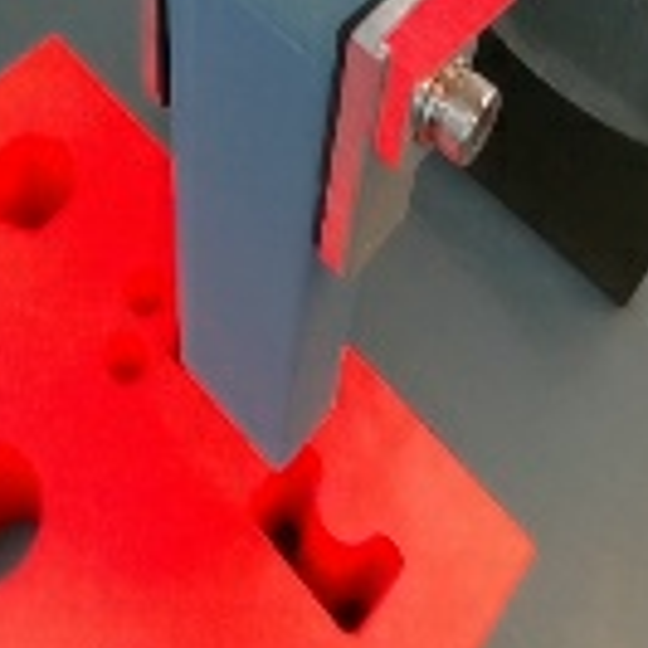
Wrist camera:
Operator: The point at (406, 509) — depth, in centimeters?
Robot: 23.8 cm
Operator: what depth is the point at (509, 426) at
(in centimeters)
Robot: 31.3 cm
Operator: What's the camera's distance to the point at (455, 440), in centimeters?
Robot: 30.6 cm
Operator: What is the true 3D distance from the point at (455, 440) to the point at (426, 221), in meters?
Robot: 0.080 m
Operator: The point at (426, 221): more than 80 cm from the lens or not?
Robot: nope
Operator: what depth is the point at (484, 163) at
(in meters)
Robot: 0.353 m
